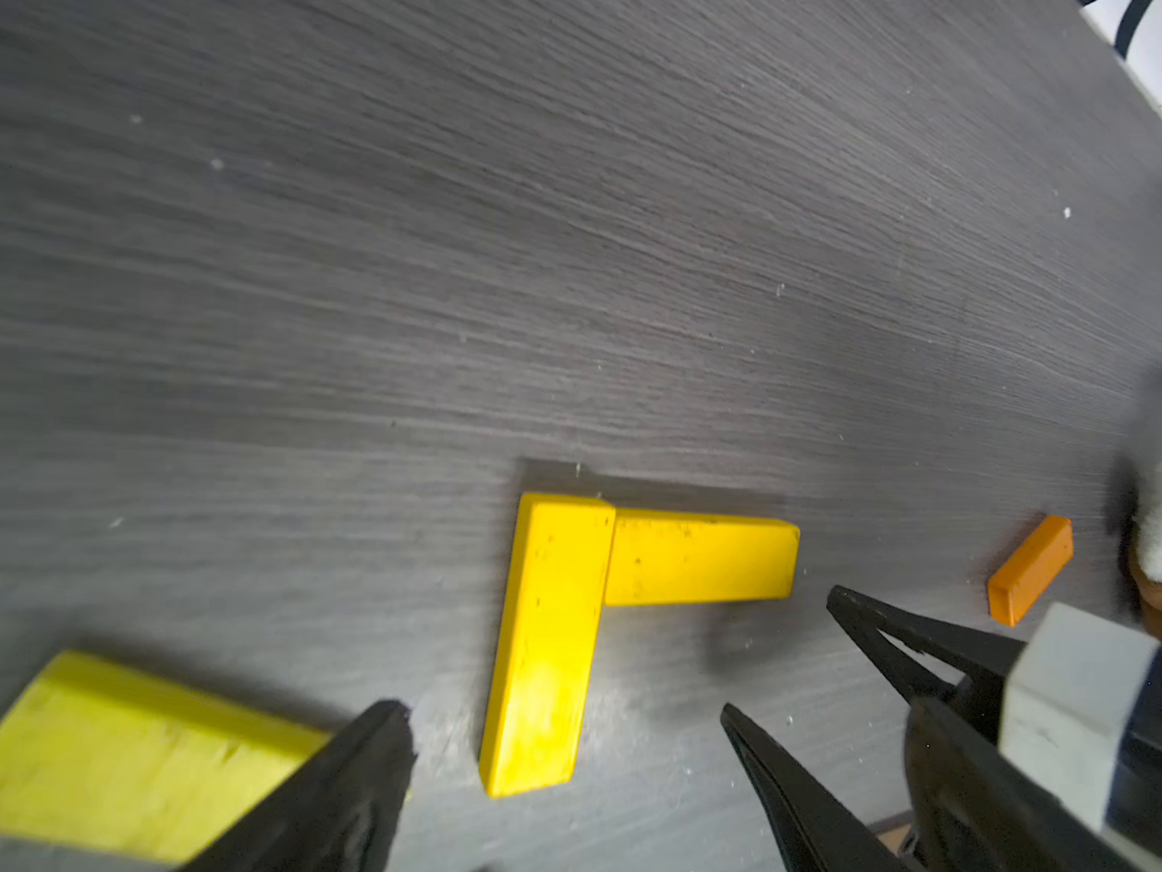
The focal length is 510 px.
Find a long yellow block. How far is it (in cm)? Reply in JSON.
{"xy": [678, 556], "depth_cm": 18.8}
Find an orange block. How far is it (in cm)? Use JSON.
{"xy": [1025, 576], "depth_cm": 33.7}
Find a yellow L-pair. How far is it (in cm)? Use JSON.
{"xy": [597, 556], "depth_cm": 17.1}
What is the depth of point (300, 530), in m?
0.139
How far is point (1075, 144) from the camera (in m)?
0.341
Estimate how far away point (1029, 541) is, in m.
0.358
